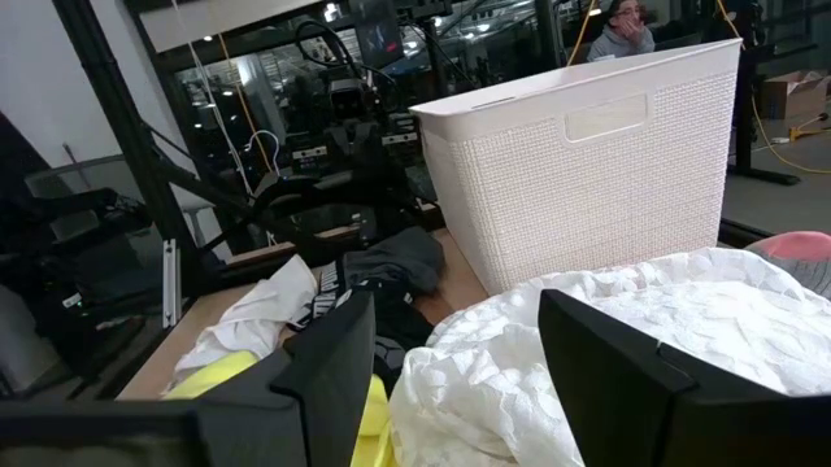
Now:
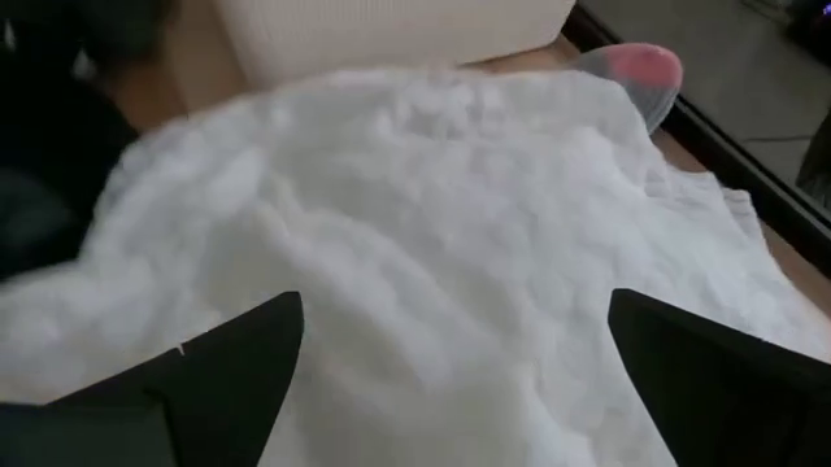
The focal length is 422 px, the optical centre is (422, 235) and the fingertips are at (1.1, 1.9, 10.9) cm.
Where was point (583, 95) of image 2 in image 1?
[720, 261]
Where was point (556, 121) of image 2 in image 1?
[703, 280]
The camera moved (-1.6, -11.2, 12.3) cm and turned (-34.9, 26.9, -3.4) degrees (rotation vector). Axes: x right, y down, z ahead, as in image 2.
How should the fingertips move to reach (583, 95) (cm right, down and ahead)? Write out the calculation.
In image 1: (720, 261)
Lens distortion: small
With the camera's turn undone = (720, 261) rotated by (34.9, -26.9, 3.4) degrees = (506, 8)
Disparity in y = 8 - 95 = -87 px
Pixels from centre = 8 - 235 = -227 px
Depth = (focal length × move down - pixels from centre × move ahead) / disparity = (422 × (-11.2) - (-227) × 12.3) / (-87) = (-4726.4 - (-2792.1)) / (-87) = -1934.3 / (-87) = 22.2 cm
Right of the camera = (x - centre x) × depth / focal length = (583 - 422) × 22.2 / 422 = 8.5 cm
Down from the camera = (y - centre y) × depth / focal length = (95 - 235) × 22.2 / 422 = -7.4 cm
Offset = (right, down, depth) - fingertips = (8.5, -7.4, 22.2) - (1.1, 1.9, 10.9) = (7.4, -9.3, 11.3) cm
Would closing now pinch that exact spot? no
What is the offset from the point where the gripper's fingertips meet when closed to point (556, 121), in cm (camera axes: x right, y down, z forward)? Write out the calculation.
In image 1: (703, 280)
Lens distortion: small
With the camera's turn undone = (703, 280) rotated by (34.9, -26.9, 3.4) degrees = (488, 26)
Disparity in y = 26 - 121 = -95 px
Pixels from centre = 26 - 235 = -209 px
Depth = (focal length × move down - pixels from centre × move ahead) / disparity = (422 × (-11.2) - (-209) × 12.3) / (-95) = (-4726.4 - (-2570.7)) / (-95) = -2155.7 / (-95) = 22.7 cm
Right of the camera = (x - centre x) × depth / focal length = (556 - 422) × 22.7 / 422 = 7.2 cm
Down from the camera = (y - centre y) × depth / focal length = (121 - 235) × 22.7 / 422 = -6.1 cm
Offset = (right, down, depth) - fingertips = (7.2, -6.1, 22.7) - (1.1, 1.9, 10.9) = (6.1, -8.0, 11.8) cm
Would closing now pinch that exact spot? no
